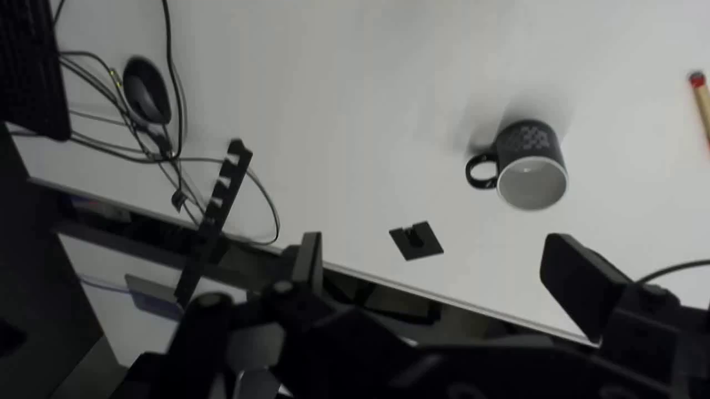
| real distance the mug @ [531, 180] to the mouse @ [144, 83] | 63.0 cm. |
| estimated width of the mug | 9.8 cm. |
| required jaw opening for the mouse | 6.8 cm. |
